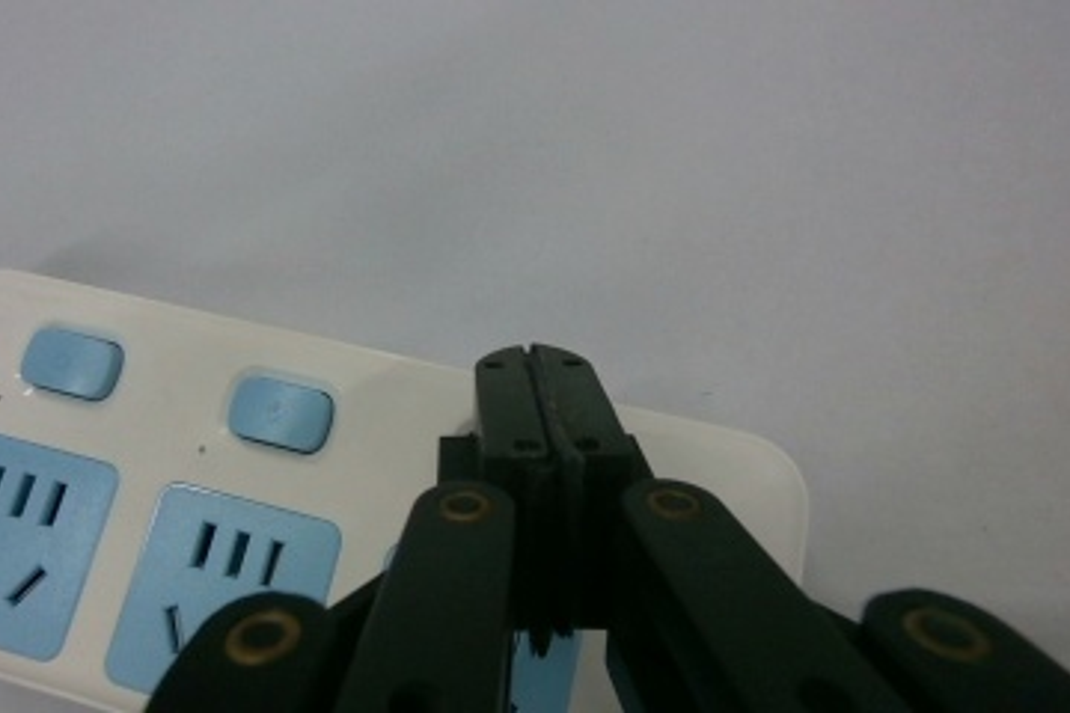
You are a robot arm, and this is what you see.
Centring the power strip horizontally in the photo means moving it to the right.
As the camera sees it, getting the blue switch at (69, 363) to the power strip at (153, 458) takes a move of 1.8 centimetres to the right, 1.7 centimetres down and 0.4 centimetres back.
